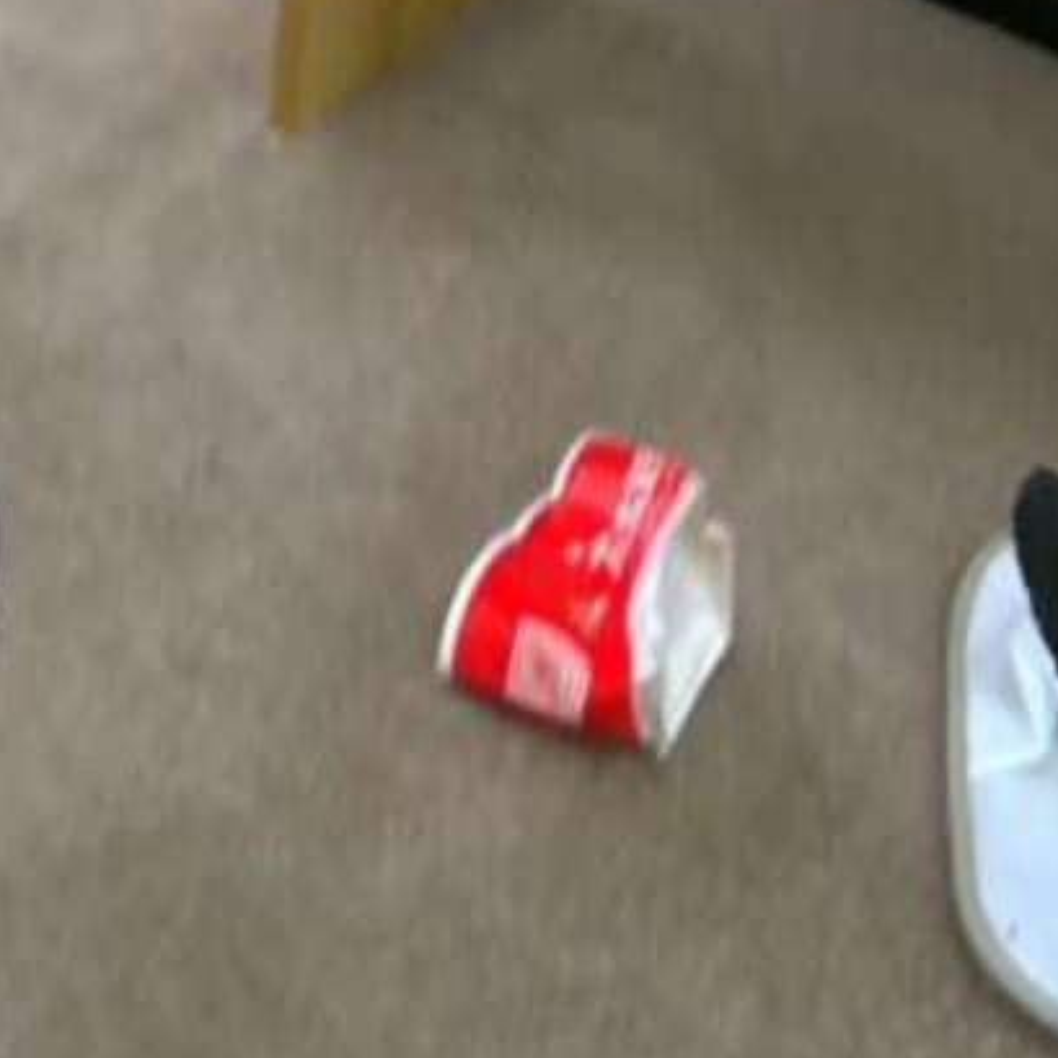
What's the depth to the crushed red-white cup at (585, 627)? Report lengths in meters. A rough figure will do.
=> That's 0.55 m.
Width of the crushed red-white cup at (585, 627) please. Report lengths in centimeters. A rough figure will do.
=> That'd be about 11 cm.
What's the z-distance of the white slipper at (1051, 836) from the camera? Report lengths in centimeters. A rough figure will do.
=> Around 53 cm.
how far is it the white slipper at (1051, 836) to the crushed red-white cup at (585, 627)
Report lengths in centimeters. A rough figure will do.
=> Around 21 cm.
